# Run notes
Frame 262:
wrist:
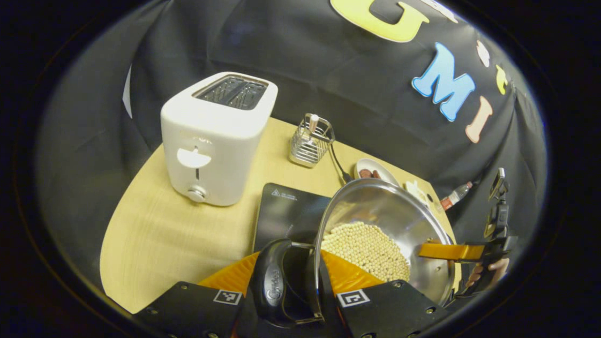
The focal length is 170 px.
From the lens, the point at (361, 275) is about 0.088 metres away.
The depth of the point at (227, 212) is 0.261 metres.
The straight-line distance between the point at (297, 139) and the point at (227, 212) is 0.249 metres.
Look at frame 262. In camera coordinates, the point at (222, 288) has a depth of 0.067 metres.
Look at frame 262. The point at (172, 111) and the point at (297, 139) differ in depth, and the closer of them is the point at (172, 111).
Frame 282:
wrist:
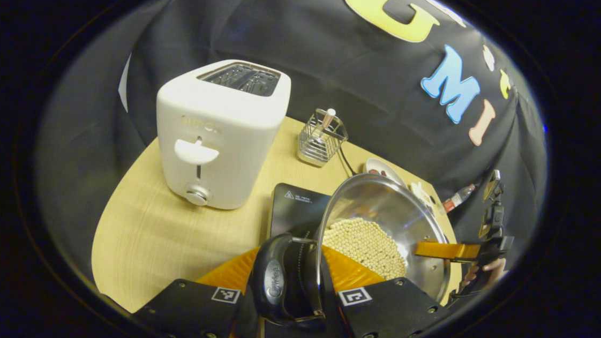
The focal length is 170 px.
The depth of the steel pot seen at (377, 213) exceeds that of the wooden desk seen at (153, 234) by 0.112 metres.
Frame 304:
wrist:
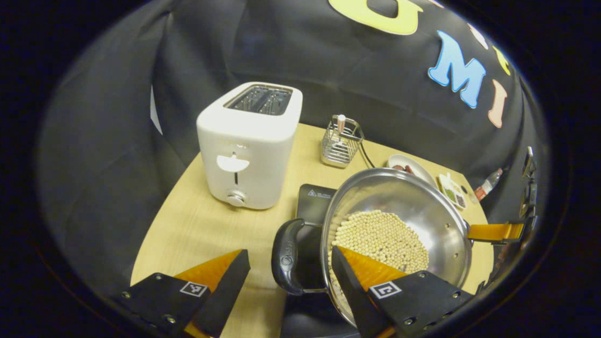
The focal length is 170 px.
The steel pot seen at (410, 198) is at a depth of 0.254 metres.
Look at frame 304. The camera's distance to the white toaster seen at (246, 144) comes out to 0.178 metres.
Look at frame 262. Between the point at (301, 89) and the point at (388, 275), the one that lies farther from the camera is the point at (301, 89).
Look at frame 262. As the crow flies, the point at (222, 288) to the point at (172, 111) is 0.183 metres.
